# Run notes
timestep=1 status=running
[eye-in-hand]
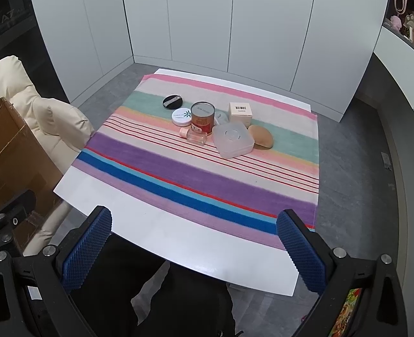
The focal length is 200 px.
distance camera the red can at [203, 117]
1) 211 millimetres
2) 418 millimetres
2)
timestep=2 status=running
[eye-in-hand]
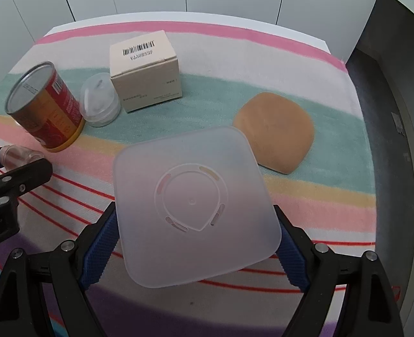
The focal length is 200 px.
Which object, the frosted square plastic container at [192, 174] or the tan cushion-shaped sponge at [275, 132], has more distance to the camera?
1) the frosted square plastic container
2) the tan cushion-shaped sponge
2)
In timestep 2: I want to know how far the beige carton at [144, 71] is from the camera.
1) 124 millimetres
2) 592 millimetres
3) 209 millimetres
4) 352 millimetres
1)
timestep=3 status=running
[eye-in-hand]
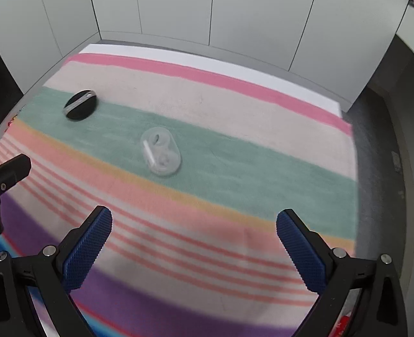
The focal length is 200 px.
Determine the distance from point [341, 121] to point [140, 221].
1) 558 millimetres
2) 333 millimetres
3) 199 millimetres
2)
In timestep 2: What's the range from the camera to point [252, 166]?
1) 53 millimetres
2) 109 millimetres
2)
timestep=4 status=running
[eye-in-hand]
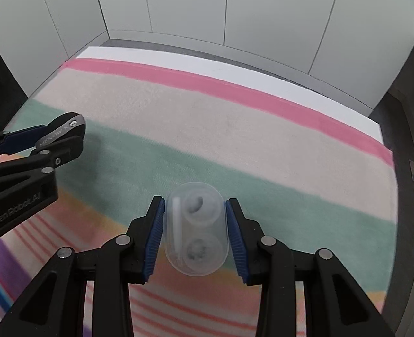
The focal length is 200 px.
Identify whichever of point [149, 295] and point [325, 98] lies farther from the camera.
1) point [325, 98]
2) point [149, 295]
1)
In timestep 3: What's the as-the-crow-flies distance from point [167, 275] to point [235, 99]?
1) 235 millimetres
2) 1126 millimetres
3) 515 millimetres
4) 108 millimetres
1)
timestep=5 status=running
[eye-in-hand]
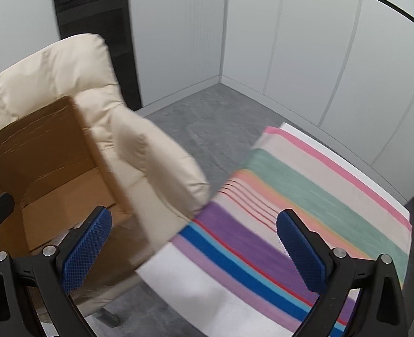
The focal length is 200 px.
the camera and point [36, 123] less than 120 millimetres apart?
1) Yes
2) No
2)
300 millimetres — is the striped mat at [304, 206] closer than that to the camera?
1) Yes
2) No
2)
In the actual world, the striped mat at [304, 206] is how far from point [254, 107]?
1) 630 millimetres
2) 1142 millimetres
2)
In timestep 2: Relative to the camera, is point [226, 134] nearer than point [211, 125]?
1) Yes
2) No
1)
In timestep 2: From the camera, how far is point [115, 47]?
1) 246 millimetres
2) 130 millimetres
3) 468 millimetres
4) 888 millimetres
2)
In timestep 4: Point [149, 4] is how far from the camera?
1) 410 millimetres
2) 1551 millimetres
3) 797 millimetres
3)
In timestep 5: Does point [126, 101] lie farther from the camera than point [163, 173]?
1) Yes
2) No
1)
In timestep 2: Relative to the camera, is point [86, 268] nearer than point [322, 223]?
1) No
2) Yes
2)
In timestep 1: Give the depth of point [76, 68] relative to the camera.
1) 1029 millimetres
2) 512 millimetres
1)
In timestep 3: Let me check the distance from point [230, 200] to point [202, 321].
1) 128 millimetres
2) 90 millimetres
1)
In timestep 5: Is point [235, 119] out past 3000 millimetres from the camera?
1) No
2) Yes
1)
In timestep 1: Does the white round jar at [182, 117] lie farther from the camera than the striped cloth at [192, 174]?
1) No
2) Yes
2)
